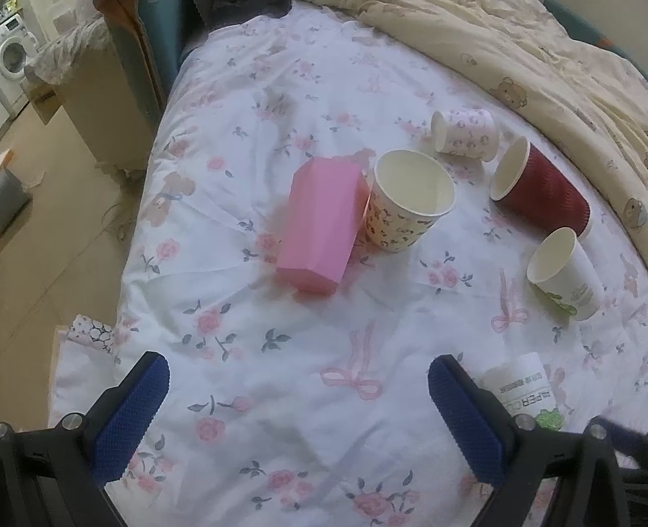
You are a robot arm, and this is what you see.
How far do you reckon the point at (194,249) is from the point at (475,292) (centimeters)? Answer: approx. 25.4 cm
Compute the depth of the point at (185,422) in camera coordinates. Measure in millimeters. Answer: approx. 174 mm
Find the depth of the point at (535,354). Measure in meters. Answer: approx. 0.191 m
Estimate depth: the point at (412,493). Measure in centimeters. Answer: approx. 17.4 cm
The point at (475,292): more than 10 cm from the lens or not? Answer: yes
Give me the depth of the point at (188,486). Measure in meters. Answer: approx. 0.152 m
